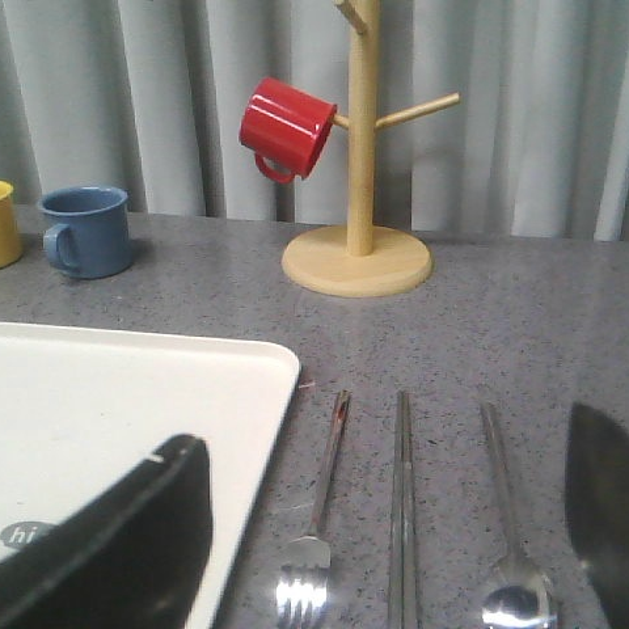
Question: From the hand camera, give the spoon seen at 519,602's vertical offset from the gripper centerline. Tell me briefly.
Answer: Move 6.9 inches down.

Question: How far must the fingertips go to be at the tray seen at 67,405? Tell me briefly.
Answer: That's about 14.9 inches.

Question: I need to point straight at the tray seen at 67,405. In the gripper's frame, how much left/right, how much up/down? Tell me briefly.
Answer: Move 8.3 inches left and 5.7 inches down.

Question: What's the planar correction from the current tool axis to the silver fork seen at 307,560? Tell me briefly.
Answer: Move 1.6 inches left and 6.4 inches down.

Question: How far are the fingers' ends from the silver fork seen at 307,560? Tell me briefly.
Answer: Looks like 9.1 inches.

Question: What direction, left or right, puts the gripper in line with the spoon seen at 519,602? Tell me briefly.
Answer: Pretty sure it's right.

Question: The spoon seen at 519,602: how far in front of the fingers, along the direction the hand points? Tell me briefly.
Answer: 5.7 inches along the approach axis.

